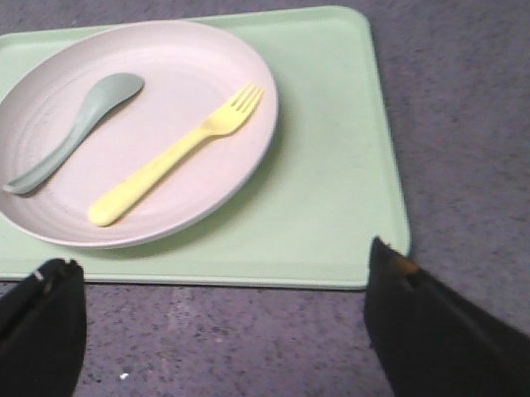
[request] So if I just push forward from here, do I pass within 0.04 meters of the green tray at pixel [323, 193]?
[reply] no
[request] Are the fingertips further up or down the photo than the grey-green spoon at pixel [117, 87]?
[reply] down
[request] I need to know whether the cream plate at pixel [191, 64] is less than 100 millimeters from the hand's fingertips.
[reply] no
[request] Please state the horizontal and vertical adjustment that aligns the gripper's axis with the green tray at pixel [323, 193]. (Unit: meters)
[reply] 0.070 meters right / 0.065 meters down
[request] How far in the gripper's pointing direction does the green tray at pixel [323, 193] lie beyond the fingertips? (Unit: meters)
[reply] approximately 0.195 meters
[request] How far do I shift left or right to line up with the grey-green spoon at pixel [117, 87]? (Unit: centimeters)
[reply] 8.4 centimeters left
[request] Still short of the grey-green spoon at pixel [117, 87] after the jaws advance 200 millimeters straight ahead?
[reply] yes
